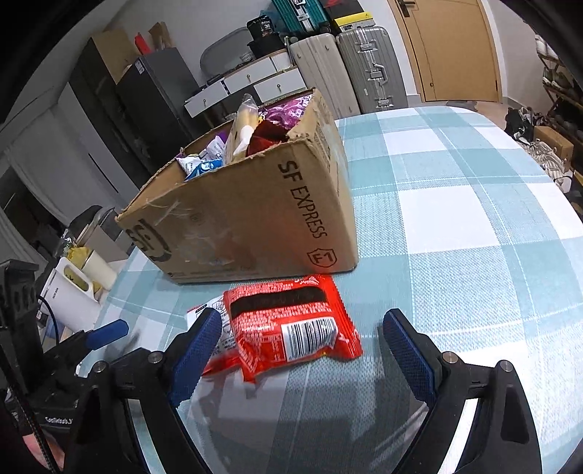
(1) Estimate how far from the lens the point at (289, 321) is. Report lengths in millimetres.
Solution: ~123 mm
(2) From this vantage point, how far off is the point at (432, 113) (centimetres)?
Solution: ~31.9 cm
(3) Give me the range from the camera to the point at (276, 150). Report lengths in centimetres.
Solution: ~10.1 cm
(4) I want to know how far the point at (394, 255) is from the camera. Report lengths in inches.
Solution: ~6.6 in
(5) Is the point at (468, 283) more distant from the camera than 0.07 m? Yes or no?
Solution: Yes
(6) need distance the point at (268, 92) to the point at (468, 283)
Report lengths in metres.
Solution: ~1.937 m
